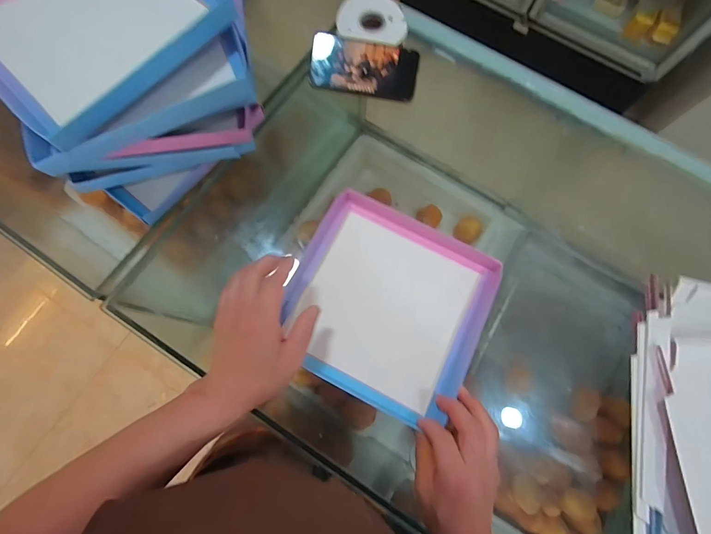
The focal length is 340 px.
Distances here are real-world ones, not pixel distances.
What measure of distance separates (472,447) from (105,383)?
1515mm

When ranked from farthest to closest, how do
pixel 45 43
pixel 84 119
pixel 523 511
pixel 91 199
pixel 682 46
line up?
pixel 682 46 → pixel 91 199 → pixel 523 511 → pixel 45 43 → pixel 84 119

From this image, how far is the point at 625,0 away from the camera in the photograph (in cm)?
135.3

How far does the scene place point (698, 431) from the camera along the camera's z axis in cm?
59.9

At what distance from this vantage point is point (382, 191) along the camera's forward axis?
81.3 cm

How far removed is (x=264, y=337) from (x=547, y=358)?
0.691 metres

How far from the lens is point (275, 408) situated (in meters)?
0.610

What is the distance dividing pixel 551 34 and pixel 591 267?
1187 millimetres

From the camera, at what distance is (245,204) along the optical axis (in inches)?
30.70

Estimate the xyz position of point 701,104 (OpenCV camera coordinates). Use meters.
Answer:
(1.353, -0.636, 1.336)

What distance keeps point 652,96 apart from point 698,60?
195mm

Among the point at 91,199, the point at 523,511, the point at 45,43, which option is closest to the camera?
the point at 45,43

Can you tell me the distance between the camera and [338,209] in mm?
458

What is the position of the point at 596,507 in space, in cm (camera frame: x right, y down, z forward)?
(45.3, 45.3, 64.3)

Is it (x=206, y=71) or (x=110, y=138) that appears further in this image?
(x=206, y=71)

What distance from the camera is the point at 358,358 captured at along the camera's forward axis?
41.8 cm

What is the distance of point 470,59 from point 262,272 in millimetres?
505

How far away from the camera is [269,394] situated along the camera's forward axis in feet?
1.052

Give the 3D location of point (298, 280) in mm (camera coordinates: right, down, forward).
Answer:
(-72, 17, 432)

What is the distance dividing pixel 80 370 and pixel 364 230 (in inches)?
57.55

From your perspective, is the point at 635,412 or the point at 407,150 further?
the point at 407,150

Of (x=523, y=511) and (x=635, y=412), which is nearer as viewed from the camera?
(x=635, y=412)

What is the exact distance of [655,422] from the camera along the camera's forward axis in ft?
1.247
